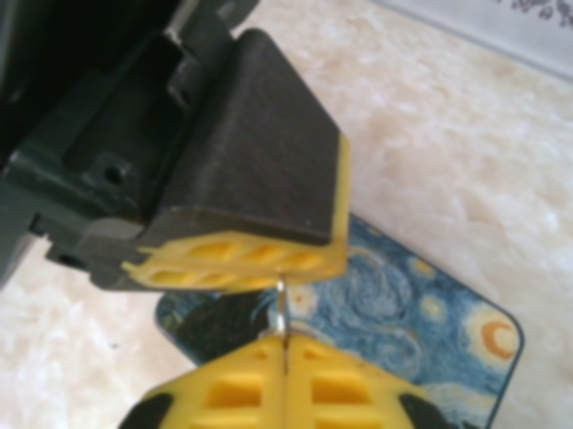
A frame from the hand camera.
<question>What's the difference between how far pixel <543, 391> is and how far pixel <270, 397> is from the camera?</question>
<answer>approximately 7.4 inches</answer>
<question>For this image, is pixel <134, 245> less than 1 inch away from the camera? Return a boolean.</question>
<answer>false</answer>
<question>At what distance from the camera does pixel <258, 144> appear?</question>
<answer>approximately 2.8 inches</answer>
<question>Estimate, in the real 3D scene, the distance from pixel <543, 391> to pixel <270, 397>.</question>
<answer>approximately 10.9 inches</answer>
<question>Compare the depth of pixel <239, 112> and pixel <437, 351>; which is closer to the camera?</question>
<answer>pixel <239, 112></answer>
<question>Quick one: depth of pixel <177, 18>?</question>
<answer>approximately 2.9 inches</answer>
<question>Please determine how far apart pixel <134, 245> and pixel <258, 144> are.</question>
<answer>approximately 1.2 inches</answer>
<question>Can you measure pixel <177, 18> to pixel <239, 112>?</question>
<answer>approximately 0.9 inches</answer>
